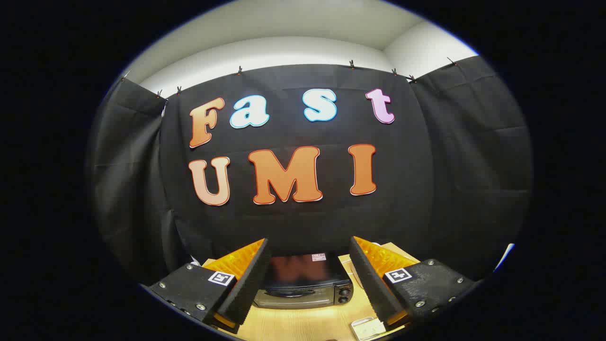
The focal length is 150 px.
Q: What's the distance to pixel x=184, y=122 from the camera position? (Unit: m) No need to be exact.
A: Its depth is about 0.69m.
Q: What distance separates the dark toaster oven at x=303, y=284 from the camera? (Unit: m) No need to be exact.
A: The depth is 0.32m.
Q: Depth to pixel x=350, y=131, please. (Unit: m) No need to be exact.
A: I'd say 0.77m.
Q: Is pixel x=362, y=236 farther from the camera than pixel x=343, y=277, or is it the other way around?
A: pixel x=362, y=236
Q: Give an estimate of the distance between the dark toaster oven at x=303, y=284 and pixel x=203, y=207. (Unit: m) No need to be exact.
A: ~0.73m
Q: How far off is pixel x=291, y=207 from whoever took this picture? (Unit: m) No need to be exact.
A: It's roughly 0.75m from the lens.
